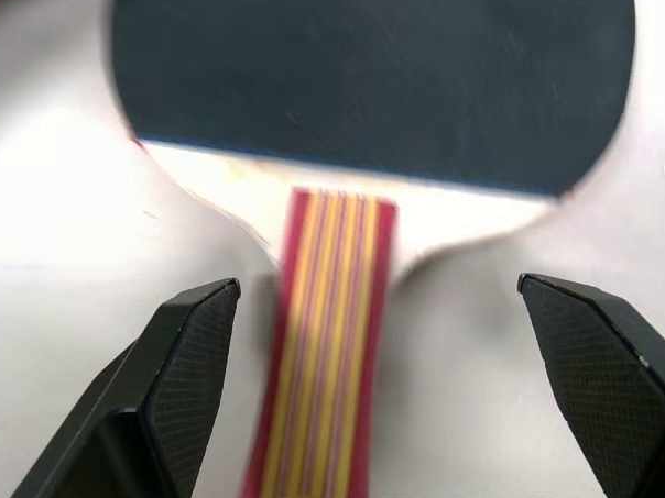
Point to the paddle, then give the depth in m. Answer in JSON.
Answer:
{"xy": [349, 122], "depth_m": 0.111}

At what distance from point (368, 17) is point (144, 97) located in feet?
0.203

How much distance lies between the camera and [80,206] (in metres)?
0.118

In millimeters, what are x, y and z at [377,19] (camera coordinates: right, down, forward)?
(12, -61, 116)

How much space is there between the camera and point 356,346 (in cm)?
9.4

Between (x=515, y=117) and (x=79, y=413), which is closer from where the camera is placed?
(x=79, y=413)

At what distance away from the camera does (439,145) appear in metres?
0.111

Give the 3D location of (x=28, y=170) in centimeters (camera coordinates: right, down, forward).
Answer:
(-8.3, -2.1, 11.8)

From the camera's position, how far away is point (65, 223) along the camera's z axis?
0.118m

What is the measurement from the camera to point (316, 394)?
0.293 feet

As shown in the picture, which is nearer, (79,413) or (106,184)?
(79,413)

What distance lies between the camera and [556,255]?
0.121 metres

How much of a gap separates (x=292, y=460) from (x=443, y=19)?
0.376 ft

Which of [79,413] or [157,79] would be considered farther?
[157,79]

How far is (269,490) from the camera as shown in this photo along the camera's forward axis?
8.3cm

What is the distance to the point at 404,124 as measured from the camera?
0.112 metres

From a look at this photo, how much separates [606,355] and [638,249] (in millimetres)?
68
